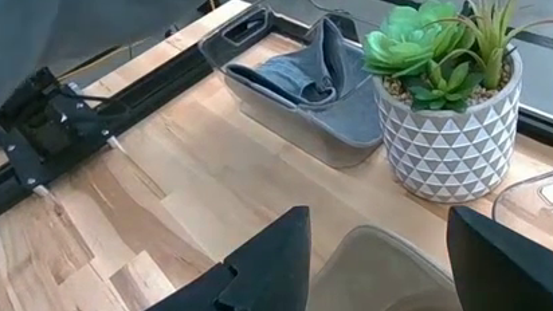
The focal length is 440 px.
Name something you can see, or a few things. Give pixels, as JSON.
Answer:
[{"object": "clear tray", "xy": [298, 107]}]

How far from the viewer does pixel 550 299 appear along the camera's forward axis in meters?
0.058

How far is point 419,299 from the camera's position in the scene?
312mm

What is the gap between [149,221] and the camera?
20.93 inches

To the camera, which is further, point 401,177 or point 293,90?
point 293,90

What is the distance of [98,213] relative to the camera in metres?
0.570

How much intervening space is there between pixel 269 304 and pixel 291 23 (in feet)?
2.306

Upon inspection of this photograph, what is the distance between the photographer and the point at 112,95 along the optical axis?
0.752 metres

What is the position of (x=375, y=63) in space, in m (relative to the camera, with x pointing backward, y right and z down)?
(-0.371, 0.086, -0.080)

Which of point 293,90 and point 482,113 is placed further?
point 293,90

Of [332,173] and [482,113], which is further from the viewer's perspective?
[332,173]

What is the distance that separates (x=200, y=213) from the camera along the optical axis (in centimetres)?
51.4

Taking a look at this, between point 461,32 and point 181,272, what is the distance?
0.354 metres

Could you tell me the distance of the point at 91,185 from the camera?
2.011 ft

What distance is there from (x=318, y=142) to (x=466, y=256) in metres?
0.421

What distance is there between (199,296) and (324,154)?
1.486ft

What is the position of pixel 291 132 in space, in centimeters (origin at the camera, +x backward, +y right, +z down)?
(-54.4, 2.1, -2.9)

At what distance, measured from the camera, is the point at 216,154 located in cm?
57.8
